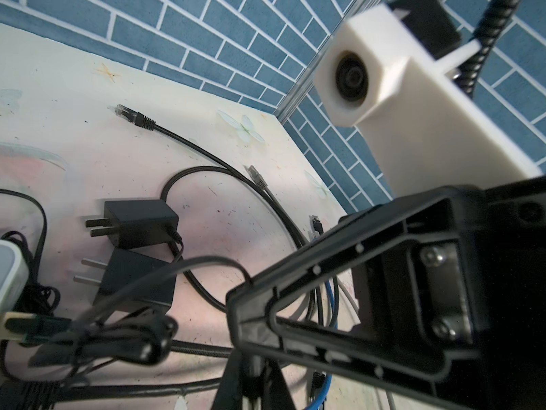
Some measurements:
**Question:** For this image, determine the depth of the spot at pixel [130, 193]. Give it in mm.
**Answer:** ~220 mm

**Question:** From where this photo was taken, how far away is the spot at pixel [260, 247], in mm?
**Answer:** ~304 mm

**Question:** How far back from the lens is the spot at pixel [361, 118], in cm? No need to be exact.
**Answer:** ~11 cm

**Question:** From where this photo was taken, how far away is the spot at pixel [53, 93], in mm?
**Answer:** ~230 mm

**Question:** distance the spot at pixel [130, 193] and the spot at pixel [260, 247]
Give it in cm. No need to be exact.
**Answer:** ~16 cm

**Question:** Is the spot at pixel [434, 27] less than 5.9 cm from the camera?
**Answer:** nope

